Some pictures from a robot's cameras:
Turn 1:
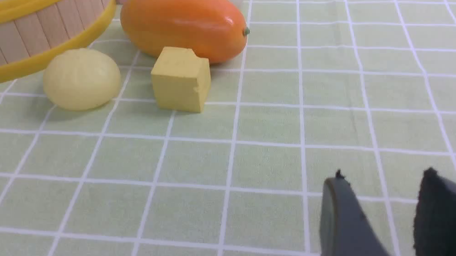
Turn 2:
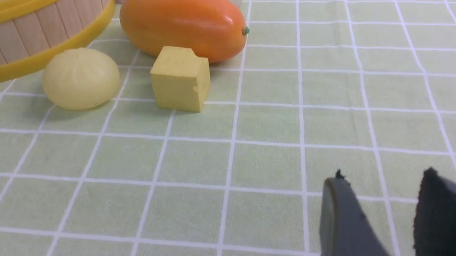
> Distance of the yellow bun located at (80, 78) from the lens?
30.6 cm
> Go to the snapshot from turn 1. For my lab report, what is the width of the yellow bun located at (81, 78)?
5.7 cm
